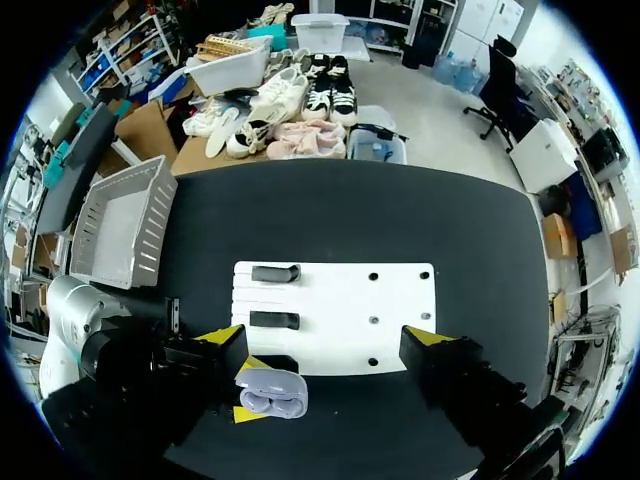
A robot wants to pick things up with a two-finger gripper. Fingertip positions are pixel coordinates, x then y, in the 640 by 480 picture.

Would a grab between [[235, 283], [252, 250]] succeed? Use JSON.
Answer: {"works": false, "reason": "misses"}

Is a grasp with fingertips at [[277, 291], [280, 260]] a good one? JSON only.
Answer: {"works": true}

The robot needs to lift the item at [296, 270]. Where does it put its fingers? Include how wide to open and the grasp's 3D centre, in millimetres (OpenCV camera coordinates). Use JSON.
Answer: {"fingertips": [[278, 290], [279, 261]], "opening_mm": 41, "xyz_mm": [-63, 34, 283]}

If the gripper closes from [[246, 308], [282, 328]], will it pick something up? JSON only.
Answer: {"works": false, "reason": "finger_hits_object"}

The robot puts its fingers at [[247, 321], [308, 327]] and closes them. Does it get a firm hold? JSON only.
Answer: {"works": true}

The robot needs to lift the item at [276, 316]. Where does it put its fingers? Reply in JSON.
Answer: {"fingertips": [[277, 304], [277, 333]]}

